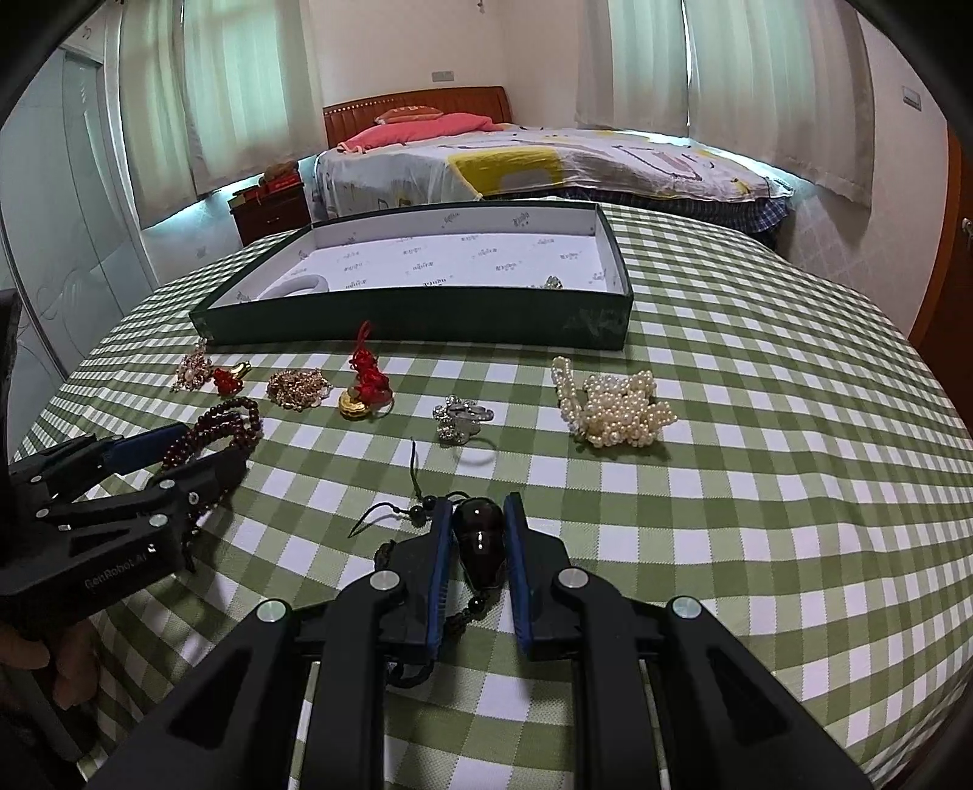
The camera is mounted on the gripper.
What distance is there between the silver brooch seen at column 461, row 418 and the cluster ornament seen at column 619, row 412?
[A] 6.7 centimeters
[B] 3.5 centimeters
[A] 6.7 centimeters
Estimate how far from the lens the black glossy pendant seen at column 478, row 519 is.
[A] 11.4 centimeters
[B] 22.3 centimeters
[A] 11.4 centimeters
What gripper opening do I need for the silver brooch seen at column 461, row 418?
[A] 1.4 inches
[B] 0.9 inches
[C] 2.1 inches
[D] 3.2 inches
[B] 0.9 inches
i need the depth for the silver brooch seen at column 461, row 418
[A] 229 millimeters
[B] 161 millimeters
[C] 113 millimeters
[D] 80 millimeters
[B] 161 millimeters
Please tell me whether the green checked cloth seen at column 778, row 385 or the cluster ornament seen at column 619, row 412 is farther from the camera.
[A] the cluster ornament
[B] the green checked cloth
[B] the green checked cloth
